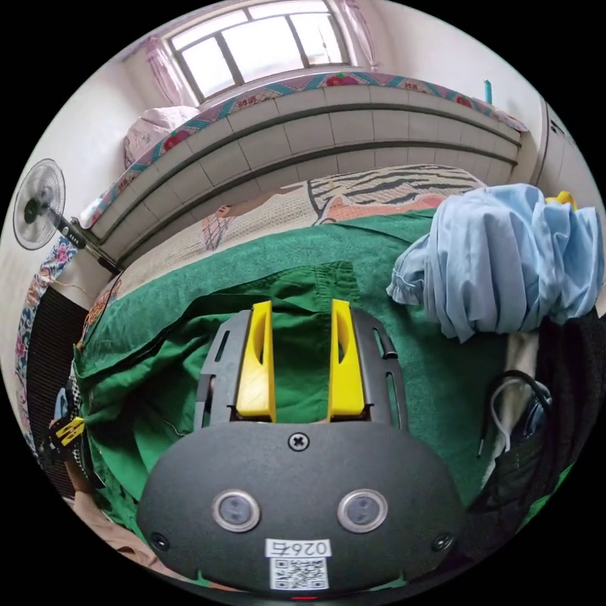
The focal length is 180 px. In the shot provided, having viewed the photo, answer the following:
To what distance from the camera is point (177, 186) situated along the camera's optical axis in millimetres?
750

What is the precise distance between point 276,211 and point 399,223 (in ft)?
0.973

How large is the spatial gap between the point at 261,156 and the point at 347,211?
79.8cm

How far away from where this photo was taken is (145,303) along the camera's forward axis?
375 millimetres

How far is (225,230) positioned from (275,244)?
8.66 inches

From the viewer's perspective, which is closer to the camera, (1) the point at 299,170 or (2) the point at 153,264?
(2) the point at 153,264

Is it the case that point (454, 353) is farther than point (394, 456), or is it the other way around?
point (454, 353)

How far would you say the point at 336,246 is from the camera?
0.955 feet

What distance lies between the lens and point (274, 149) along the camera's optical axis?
72.2 centimetres

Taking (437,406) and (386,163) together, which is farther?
(386,163)

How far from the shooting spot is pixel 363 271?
263 millimetres

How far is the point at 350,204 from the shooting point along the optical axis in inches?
14.26

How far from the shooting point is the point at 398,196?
34.4cm

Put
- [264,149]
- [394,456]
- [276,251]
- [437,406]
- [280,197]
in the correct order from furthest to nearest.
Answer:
[264,149]
[280,197]
[276,251]
[437,406]
[394,456]

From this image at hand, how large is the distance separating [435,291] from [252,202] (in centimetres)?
52.8

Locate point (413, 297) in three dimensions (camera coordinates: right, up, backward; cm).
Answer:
(13.6, 1.3, -20.0)

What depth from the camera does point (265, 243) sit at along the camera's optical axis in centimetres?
33.4

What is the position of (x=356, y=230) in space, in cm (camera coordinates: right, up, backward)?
(9.3, 13.9, -29.5)

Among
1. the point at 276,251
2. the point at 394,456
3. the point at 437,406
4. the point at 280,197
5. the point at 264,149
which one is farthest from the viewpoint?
the point at 264,149

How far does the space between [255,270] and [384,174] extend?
0.457 metres

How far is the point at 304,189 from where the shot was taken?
1.420 feet

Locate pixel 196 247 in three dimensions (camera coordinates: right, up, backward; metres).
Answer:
(-0.324, 0.179, -0.451)

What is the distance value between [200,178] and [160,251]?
57.6cm
